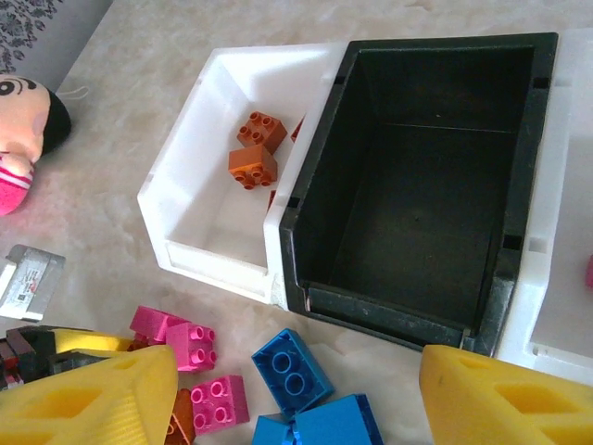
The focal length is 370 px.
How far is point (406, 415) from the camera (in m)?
0.218
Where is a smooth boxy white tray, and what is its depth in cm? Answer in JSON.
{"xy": [213, 234], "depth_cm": 32.3}
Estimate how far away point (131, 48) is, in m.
0.510
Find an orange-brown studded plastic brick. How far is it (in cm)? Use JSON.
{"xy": [180, 431], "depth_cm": 24.6}
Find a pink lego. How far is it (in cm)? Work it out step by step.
Pixel: (219, 400)
Edges: (193, 410), (244, 397)
Apparent size = √((244 − 193)² + (410 − 397)²) = 53 px
Real size ≈ 3.5 cm
Depth = focal length × real size ÷ apparent size = 370 × 3.5 ÷ 53 = 24.4 cm
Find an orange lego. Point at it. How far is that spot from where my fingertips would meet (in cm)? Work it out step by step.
Where the fingertips would meet: at (299, 364), depth ≈ 9.3 cm
Orange lego: at (252, 164), depth ≈ 29.6 cm
Ahead = object depth − fingertip depth = 29.6 − 9.3 = 20.3 cm
Right of the fingertips ≈ -3.6 cm
Down from the fingertips ≈ -8.5 cm
Total distance = √(ahead² + right² + down²) = √(20.3² + (-3.6)² + (-8.5)²) = 22.3 cm
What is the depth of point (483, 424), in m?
0.065
